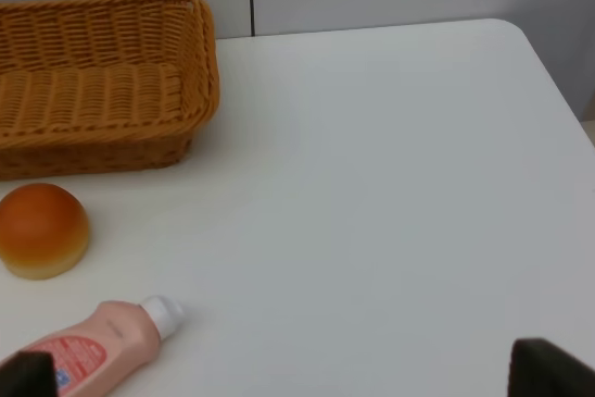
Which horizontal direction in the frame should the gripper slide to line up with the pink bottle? left
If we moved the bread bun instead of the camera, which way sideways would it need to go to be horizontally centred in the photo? right
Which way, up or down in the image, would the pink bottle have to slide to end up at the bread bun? up
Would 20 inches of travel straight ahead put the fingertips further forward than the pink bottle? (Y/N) Y
